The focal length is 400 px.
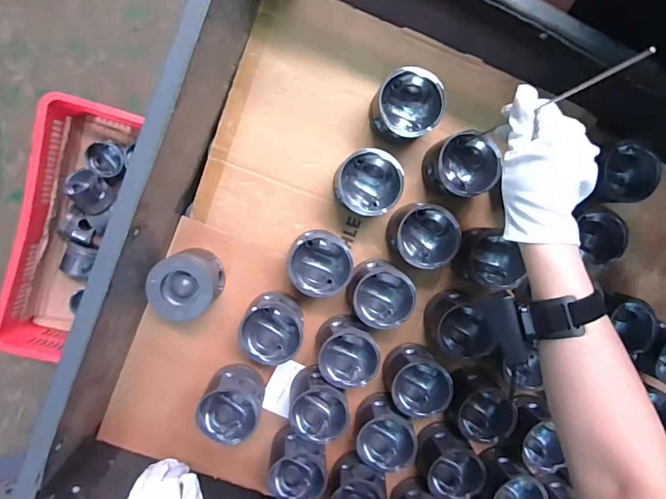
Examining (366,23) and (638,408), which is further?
(366,23)

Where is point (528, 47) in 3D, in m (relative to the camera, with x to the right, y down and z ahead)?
(0.264, -0.272, 0.533)

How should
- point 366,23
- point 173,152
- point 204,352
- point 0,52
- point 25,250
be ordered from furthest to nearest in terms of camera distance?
point 0,52 > point 25,250 > point 204,352 > point 366,23 > point 173,152

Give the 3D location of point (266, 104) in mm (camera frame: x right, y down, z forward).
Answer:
(-93, -203, 554)

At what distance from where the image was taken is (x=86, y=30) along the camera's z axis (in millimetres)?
998

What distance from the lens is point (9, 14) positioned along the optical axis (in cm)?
95.2

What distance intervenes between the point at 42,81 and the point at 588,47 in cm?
118.3

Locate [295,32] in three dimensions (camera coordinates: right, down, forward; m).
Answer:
(-0.050, -0.293, 0.534)

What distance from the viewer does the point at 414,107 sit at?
0.539 metres

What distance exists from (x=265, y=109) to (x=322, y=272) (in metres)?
0.242

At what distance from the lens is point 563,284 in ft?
1.163

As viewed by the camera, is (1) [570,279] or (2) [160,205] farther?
(2) [160,205]

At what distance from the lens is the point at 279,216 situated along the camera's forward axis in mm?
579

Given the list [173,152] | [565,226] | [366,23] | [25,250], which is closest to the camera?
[565,226]

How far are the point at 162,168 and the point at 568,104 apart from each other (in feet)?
1.888

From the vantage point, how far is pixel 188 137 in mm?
465

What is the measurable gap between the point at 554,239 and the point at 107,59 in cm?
115.0

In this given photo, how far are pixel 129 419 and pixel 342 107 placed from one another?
1.865ft

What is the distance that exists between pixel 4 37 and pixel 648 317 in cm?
153.1

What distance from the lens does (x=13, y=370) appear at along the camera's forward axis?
1.083m

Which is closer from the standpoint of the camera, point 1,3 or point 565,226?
point 565,226

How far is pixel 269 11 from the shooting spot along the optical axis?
54.1 centimetres

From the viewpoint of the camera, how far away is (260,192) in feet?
1.880
